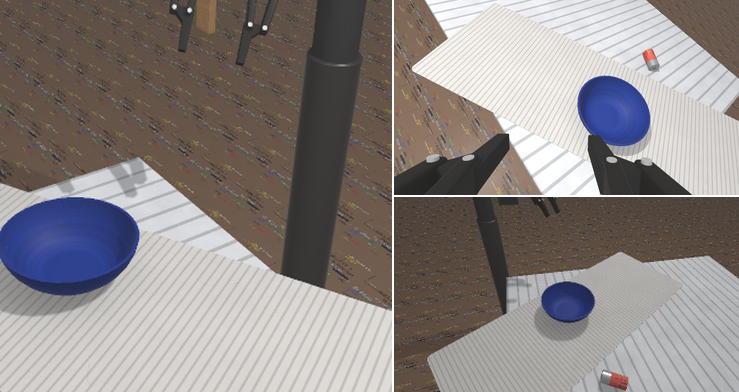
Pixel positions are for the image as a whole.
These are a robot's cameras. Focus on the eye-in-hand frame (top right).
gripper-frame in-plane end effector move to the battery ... right by 221 mm / up by 75 mm
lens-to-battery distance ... 433 mm
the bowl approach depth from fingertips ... 243 mm
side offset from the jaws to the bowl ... right by 110 mm
